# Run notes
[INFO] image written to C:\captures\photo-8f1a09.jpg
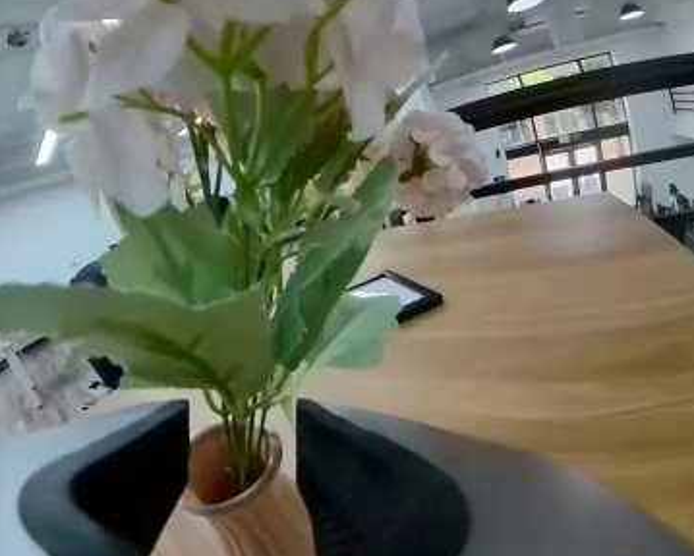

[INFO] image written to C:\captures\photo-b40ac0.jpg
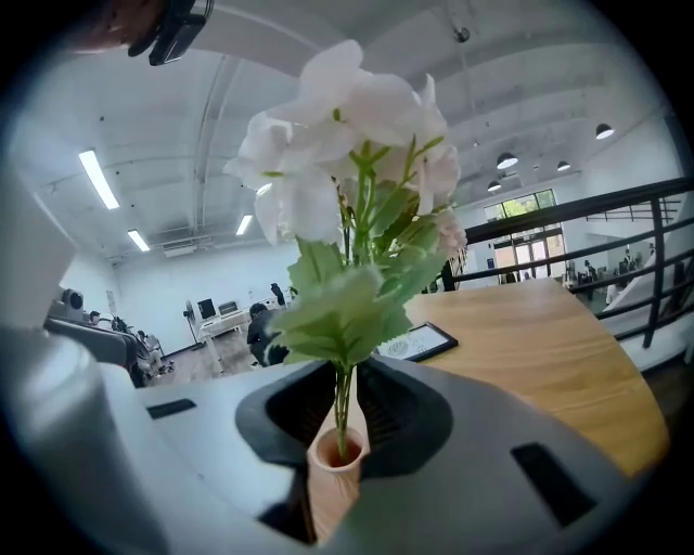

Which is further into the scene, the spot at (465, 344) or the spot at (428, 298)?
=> spot at (428, 298)
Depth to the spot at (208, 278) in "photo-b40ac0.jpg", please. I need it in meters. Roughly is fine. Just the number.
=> 4.0
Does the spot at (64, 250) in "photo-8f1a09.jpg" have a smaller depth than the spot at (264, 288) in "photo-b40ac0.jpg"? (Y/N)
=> Y
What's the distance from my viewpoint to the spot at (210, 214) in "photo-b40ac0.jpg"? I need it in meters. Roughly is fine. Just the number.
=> 3.6
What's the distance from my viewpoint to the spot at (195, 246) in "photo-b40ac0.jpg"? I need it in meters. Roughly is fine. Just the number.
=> 3.7
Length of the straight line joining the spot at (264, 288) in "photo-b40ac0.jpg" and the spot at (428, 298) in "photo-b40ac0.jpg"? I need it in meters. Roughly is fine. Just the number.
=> 5.3
